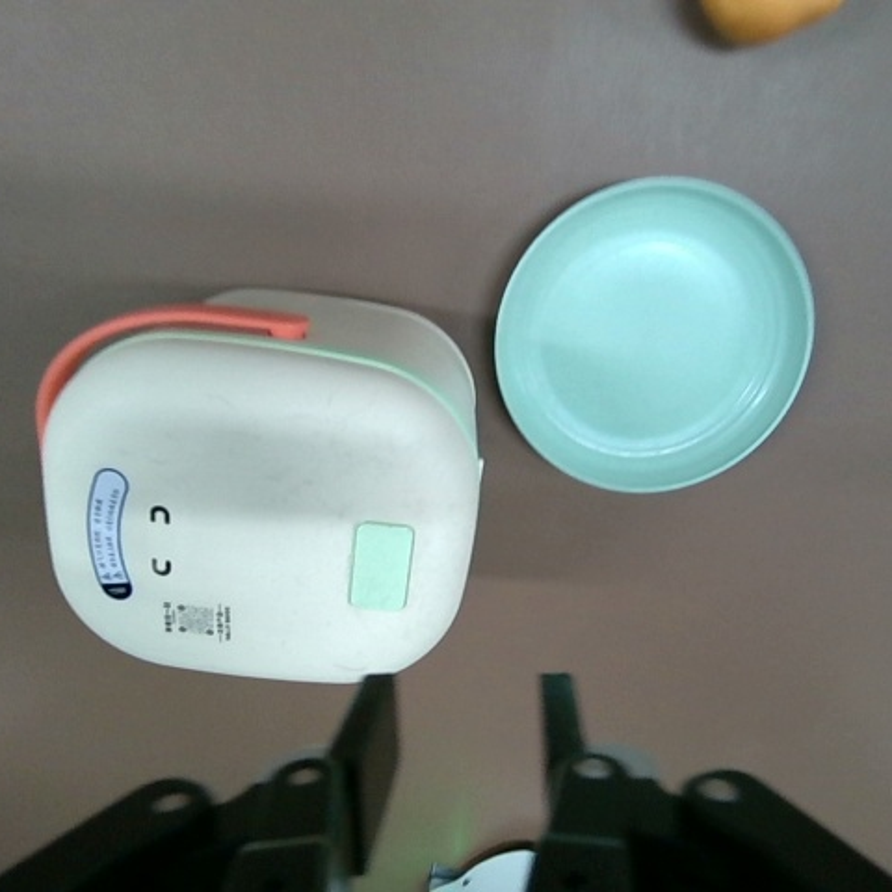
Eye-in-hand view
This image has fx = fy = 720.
the pale green plate camera distance (cm): 46.3
the pale green plate measured width (cm): 19.8
width across the small pale green button (cm): 2.4
